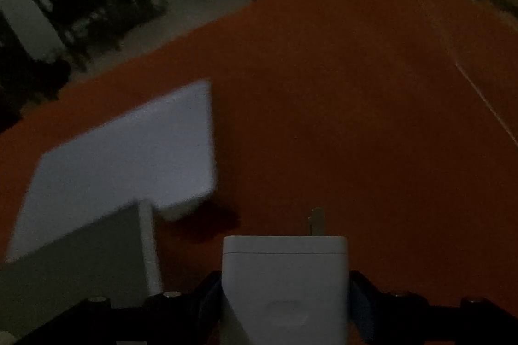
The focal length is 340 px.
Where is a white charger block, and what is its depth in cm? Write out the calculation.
Location: (285, 287)
Endpoints: (224, 303), (348, 304)
Size in pixels = √((348 − 224)² + (304 − 303)²) = 124 px
Real size ≈ 4.0 cm
Distance from the camera = focal length × real size / size in pixels = 340 × 4.0 / 124 = 11.0 cm
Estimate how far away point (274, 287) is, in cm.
10.7
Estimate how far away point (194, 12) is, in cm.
231.0
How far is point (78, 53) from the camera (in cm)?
226.6
